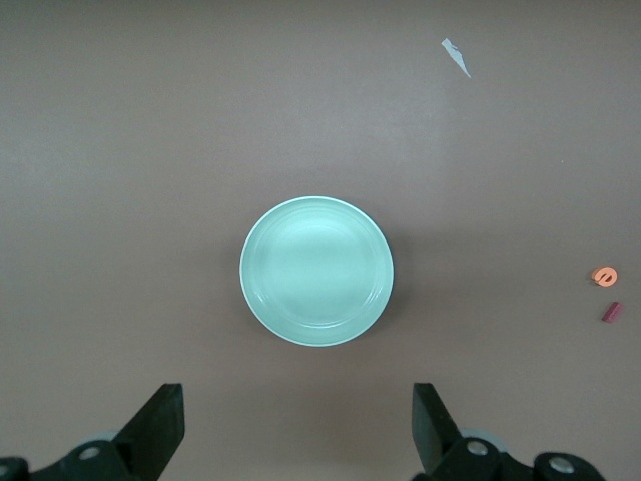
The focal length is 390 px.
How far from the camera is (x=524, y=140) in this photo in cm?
47.5

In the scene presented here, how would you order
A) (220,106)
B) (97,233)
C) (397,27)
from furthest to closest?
(97,233)
(220,106)
(397,27)

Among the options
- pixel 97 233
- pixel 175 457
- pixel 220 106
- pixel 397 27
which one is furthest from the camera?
pixel 175 457

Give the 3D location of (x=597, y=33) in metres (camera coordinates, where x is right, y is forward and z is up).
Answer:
(0.319, 0.449, 0.246)

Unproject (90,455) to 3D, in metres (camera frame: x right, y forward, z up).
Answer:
(-0.061, 0.101, -0.055)

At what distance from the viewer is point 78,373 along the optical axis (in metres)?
0.58

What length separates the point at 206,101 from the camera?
49.6 cm

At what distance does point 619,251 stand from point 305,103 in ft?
1.44

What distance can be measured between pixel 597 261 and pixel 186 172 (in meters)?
0.55

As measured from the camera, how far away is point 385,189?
0.50 m

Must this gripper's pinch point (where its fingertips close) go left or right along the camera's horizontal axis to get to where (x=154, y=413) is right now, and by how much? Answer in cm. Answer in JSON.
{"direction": "left", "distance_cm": 4.5}

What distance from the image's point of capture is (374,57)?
0.47 meters

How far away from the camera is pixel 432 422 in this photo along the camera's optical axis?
12.1 centimetres

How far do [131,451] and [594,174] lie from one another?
554 mm

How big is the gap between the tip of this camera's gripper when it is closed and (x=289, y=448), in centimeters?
47.4

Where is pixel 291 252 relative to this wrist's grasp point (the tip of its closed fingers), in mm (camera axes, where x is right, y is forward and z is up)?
(-32, 352, 53)

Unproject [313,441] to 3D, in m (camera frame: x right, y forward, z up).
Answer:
(-0.014, 0.567, -0.288)

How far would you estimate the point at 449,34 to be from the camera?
18.15 inches

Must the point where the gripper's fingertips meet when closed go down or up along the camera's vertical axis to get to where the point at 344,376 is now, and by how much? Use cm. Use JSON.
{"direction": "down", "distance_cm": 12.2}

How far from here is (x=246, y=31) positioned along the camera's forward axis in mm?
478

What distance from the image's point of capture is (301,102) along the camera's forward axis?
48.8 centimetres

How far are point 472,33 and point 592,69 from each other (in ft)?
0.49

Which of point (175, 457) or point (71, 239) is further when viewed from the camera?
point (175, 457)

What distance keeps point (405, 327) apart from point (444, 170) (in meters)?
0.21

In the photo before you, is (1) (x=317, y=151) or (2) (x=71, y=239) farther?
(2) (x=71, y=239)

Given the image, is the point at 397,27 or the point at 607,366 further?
the point at 607,366
